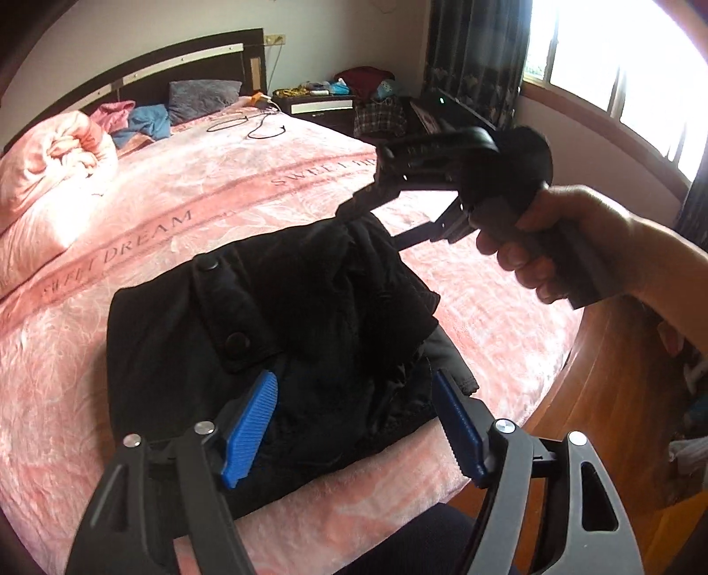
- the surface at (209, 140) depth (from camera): 78.7 cm
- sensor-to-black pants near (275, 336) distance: 19.8 cm
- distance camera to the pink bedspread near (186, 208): 46.9 cm
